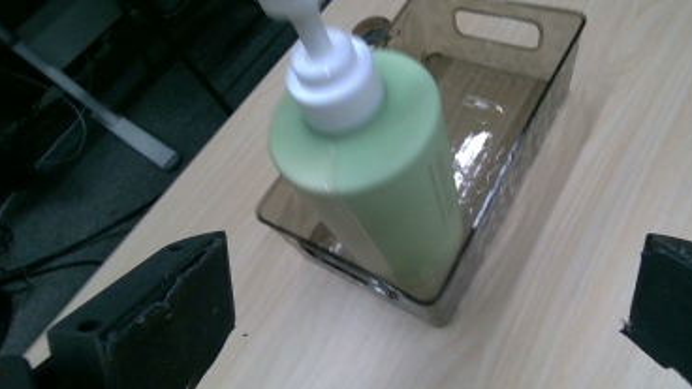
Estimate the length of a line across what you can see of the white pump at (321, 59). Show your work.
True size ≈ 3.1 cm
Endpoints: (290, 70), (365, 45)
Apparent size = √((365 − 290)² + (70 − 45)²) = 79 px
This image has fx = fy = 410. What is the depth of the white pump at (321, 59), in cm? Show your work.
Distance = focal length × true size ÷ apparent size = 410 × 3.1 ÷ 79 = 16.1 cm
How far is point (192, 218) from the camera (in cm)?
42.0
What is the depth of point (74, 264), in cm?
128.9
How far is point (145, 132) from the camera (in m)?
1.434
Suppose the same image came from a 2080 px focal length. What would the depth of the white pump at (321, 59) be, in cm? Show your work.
Distance = focal length × true size ÷ apparent size = 2080 × 3.1 ÷ 79 = 81.6 cm
